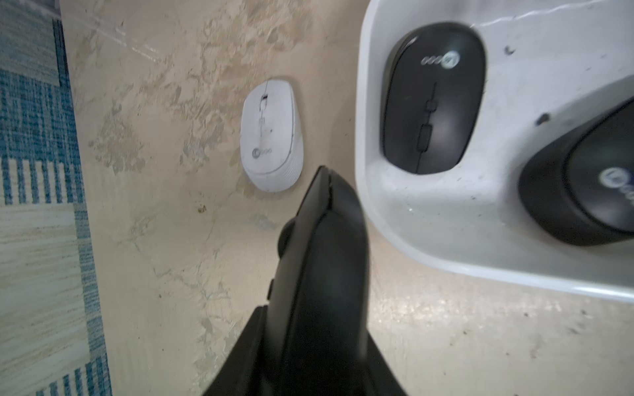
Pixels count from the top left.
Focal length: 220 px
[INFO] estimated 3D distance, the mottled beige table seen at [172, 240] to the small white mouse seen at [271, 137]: 19.0 cm
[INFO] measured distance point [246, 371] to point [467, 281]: 16.8 cm
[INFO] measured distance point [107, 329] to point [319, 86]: 43.6 cm
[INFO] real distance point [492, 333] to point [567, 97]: 15.3 cm
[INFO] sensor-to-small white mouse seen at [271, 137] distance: 18.8 cm
